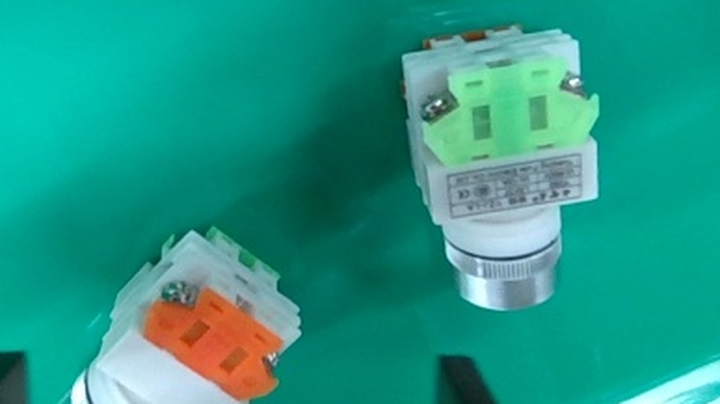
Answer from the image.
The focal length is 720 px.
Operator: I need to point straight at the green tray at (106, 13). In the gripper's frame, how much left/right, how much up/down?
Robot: Left: 3.0 centimetres; up: 8.2 centimetres.
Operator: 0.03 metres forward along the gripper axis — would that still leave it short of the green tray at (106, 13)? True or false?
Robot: False.
